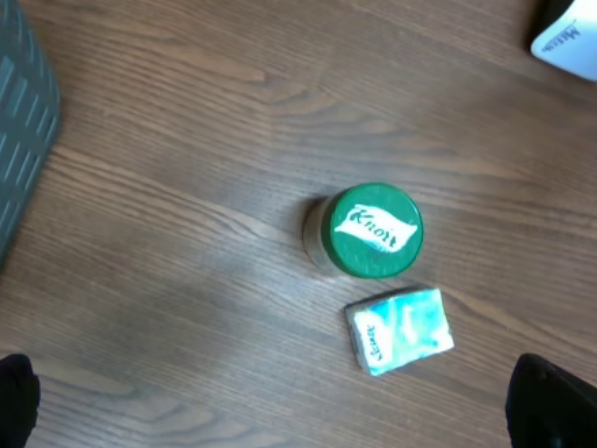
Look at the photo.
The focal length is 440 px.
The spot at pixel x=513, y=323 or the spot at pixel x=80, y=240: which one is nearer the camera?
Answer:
spot at pixel x=80, y=240
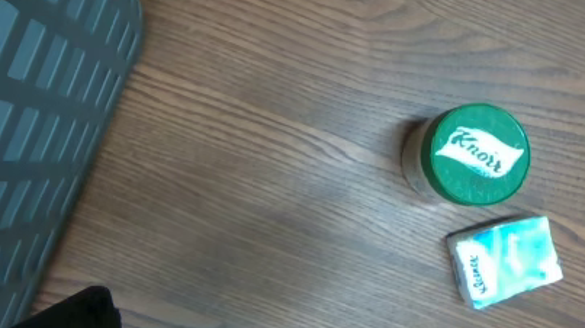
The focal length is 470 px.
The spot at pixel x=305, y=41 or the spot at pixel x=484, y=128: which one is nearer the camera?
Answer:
spot at pixel x=484, y=128
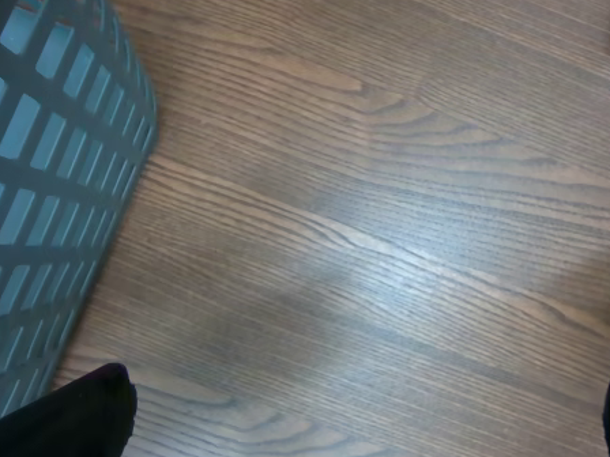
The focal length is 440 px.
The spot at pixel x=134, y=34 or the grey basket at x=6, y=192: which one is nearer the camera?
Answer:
grey basket at x=6, y=192
